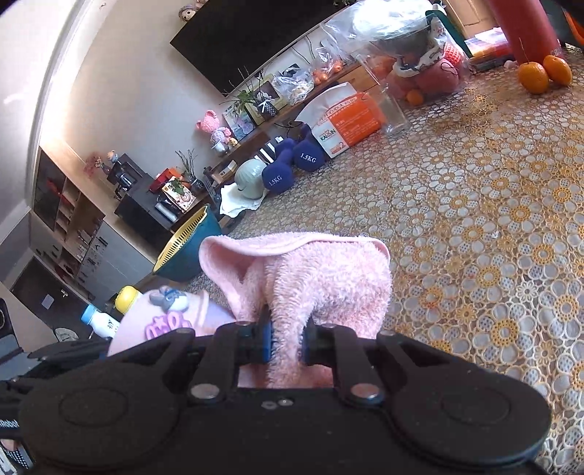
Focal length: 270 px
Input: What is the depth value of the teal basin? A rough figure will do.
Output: Somewhere near 0.49 metres.
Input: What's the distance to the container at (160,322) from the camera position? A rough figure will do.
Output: Maybe 0.12 metres.
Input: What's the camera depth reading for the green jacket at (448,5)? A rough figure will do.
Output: I don't see the green jacket anywhere in the frame.
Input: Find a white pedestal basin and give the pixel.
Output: I can't spot any white pedestal basin.
